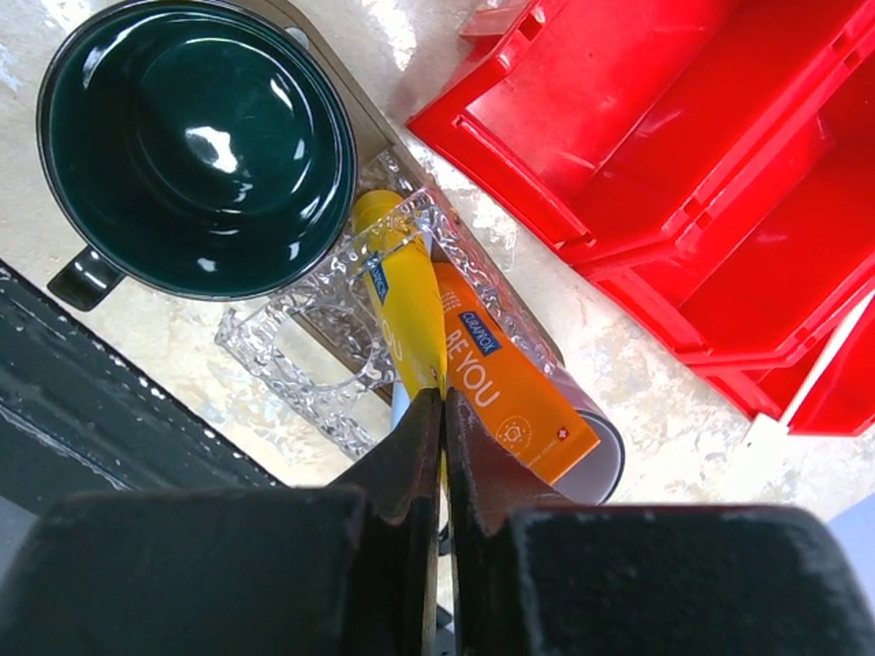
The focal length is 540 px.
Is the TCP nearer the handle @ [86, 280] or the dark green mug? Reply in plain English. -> Between the handle @ [86, 280] and the dark green mug, the end effector is closest to the handle.
